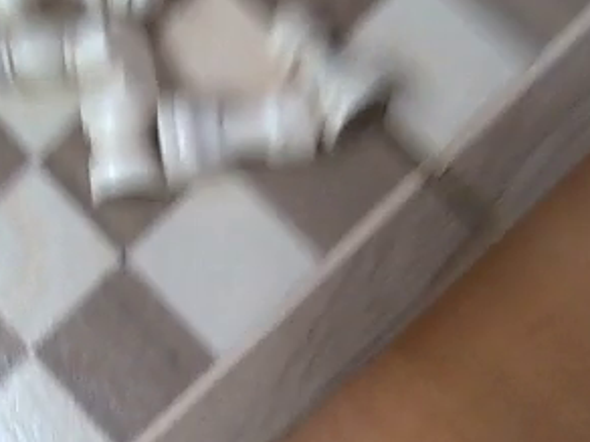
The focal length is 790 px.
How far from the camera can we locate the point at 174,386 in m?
0.166

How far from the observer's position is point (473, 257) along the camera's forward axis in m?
0.165

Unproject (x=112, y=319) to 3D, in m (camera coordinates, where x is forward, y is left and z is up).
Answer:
(0.169, 0.040, -0.022)

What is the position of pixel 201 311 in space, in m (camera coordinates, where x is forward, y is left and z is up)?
(0.168, 0.020, -0.020)

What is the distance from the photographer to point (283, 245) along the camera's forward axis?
16.9 centimetres

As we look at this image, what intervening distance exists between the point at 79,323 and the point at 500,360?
96mm

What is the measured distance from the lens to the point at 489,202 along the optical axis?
0.166 meters

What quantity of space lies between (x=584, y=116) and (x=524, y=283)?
0.041m

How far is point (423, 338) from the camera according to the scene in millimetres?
188

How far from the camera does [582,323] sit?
18.6 cm

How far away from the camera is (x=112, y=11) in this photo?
0.170 m

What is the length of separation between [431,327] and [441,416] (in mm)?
21

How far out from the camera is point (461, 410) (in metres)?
0.185

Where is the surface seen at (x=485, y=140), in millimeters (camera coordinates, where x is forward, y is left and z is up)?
(168, -38, 16)

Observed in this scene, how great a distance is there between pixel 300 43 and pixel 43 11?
0.059 meters

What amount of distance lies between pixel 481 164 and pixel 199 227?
6.0 centimetres

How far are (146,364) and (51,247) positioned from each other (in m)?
0.034

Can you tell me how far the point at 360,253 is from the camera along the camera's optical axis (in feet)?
0.548
